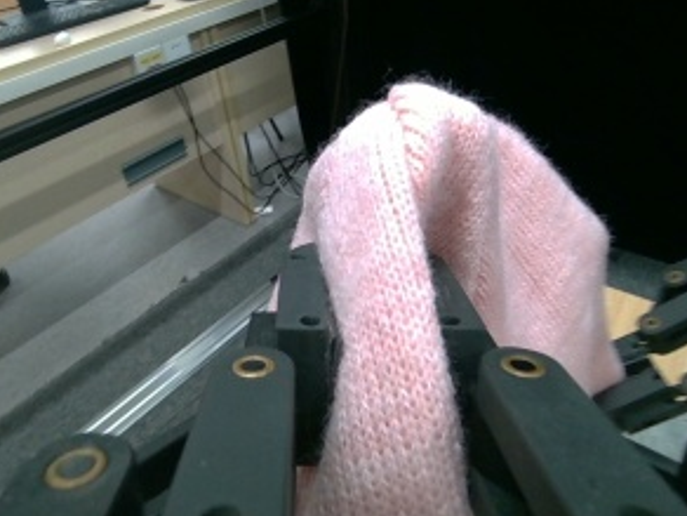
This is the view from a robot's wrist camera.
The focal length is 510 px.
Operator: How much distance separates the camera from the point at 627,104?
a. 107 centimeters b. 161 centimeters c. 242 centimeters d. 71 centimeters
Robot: a
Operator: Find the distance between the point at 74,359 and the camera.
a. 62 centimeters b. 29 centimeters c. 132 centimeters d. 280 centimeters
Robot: c
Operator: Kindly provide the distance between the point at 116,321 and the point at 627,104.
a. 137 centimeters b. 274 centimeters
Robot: a
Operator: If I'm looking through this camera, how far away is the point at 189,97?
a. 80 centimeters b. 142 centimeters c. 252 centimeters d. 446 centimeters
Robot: b
